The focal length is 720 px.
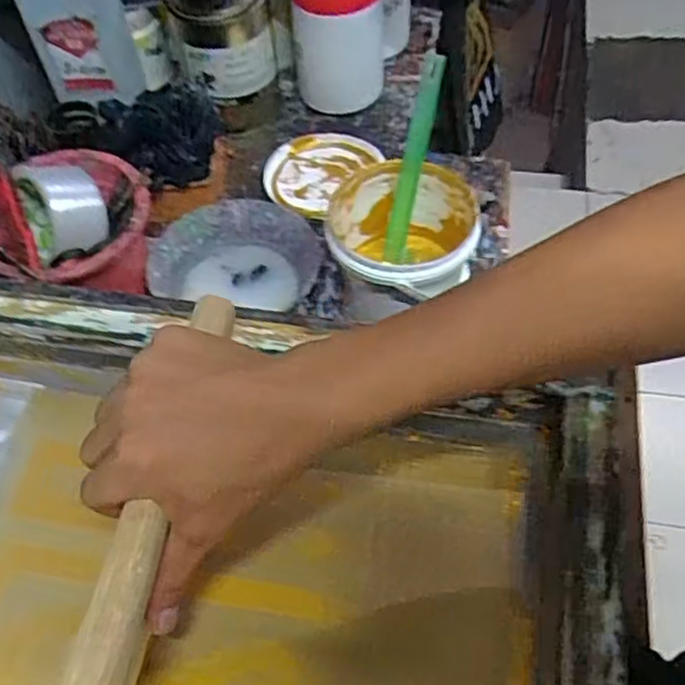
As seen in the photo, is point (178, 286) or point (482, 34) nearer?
point (178, 286)

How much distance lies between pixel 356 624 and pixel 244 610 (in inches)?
2.54

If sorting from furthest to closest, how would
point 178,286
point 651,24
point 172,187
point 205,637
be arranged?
point 651,24 > point 172,187 > point 178,286 > point 205,637

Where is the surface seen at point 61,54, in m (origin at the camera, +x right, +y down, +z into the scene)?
(-0.313, -0.316, 0.838)

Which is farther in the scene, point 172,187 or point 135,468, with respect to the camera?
point 172,187

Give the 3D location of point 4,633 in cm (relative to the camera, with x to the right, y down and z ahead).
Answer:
(-18.9, 16.3, 38.7)

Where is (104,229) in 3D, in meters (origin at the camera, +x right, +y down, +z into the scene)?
(-0.206, -0.096, 0.637)

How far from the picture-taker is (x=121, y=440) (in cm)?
30.4

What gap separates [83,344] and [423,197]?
338 mm

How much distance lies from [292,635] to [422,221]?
0.418 meters

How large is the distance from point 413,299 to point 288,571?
0.901 ft

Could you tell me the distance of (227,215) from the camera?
72.7 cm

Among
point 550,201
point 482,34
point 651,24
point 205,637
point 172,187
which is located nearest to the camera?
point 205,637

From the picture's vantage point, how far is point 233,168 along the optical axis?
852 millimetres

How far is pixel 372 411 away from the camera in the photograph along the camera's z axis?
12.84 inches

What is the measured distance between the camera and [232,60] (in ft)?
2.653

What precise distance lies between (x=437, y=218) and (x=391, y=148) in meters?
0.207

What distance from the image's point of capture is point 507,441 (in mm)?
455

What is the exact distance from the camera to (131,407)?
308 mm

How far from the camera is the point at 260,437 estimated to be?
0.316 m

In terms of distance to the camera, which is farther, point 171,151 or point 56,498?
point 171,151

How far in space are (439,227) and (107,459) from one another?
1.463ft

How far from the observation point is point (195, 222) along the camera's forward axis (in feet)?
2.373
